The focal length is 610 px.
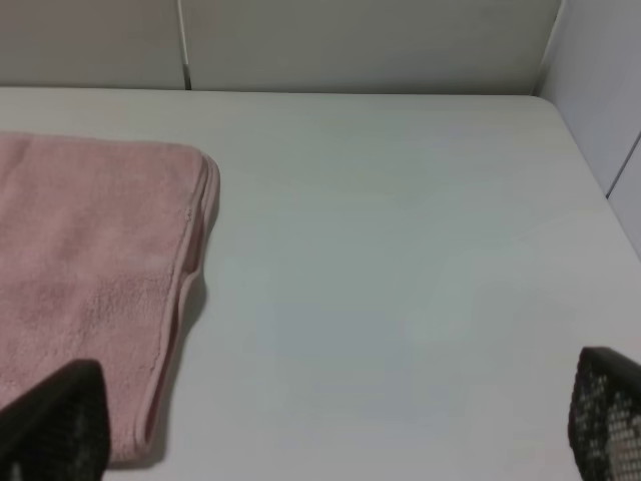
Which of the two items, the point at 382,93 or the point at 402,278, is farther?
the point at 382,93

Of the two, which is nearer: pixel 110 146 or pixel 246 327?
pixel 246 327

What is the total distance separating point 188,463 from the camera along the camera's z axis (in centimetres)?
38.0

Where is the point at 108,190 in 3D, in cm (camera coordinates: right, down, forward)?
(-18.9, -4.5, 54.0)

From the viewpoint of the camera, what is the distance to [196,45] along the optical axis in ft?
2.18

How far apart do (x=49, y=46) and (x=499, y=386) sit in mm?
564

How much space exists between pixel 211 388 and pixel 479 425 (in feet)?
0.59

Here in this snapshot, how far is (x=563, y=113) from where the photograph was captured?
0.67 m

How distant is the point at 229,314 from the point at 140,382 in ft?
0.27

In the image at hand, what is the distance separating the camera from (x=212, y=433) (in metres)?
0.39

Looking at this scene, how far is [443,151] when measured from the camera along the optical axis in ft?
2.03

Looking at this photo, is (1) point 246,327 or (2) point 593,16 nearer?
(1) point 246,327

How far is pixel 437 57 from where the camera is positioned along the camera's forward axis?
2.276 feet

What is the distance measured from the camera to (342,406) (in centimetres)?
41.3

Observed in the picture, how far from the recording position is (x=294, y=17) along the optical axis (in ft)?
2.13

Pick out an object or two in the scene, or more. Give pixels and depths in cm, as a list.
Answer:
- towel [91, 250]: 48.7 cm

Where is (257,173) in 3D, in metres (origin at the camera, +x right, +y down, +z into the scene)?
(-0.062, -0.065, 0.578)

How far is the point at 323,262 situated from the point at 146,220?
15.3 centimetres
